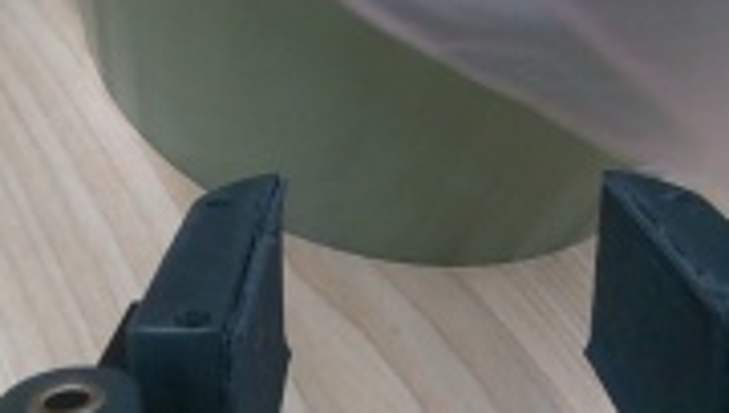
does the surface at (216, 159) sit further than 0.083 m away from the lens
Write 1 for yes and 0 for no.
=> 1
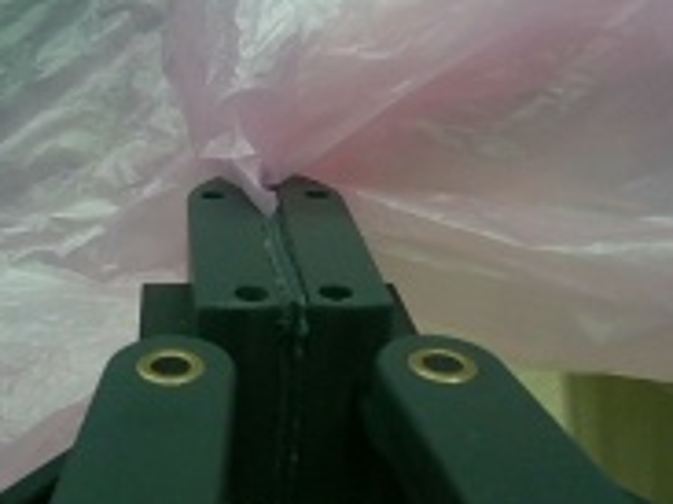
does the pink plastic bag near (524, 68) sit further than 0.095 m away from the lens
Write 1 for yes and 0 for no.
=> 1
